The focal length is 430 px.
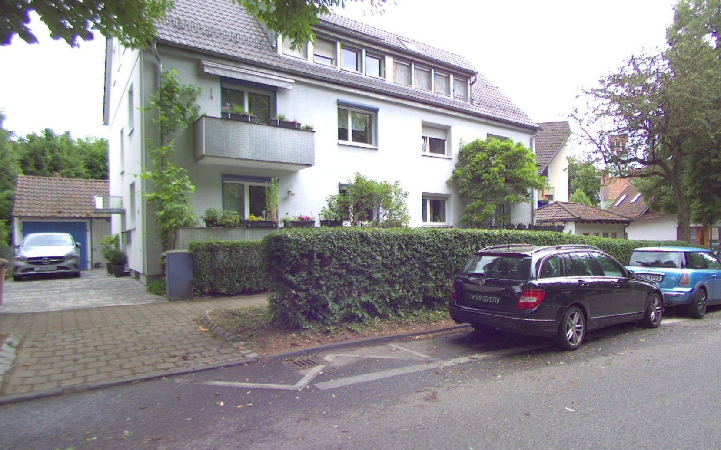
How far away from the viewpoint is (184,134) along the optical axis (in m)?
12.6

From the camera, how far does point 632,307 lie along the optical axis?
284 inches

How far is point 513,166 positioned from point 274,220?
10.7m

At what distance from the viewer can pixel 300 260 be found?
6402mm

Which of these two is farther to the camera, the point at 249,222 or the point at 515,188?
the point at 515,188

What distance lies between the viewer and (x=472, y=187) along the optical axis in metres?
18.1

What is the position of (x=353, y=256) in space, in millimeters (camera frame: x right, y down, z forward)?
(-109, 496, 7015)

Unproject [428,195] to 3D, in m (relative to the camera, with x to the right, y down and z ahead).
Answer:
(2.94, -1.22, 18.34)

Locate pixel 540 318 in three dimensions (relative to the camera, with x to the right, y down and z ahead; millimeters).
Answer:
(2470, 1236, 5745)

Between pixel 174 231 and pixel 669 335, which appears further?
pixel 174 231

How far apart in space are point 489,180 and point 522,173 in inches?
55.1

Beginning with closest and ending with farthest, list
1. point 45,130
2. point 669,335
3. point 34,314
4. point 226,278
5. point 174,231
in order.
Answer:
point 669,335 < point 34,314 < point 226,278 < point 174,231 < point 45,130

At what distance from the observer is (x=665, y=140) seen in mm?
15847

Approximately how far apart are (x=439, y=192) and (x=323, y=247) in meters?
12.8

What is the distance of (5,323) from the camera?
270 inches

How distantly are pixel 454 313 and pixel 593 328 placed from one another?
2.69 meters

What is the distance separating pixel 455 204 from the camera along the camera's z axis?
743 inches

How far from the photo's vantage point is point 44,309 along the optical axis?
27.0 ft

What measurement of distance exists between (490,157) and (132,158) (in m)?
13.2

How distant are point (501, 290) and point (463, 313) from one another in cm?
67

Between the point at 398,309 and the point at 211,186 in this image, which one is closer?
the point at 398,309

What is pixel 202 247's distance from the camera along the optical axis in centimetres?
996

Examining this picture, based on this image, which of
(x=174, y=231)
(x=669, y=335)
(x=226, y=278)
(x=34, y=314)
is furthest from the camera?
(x=174, y=231)
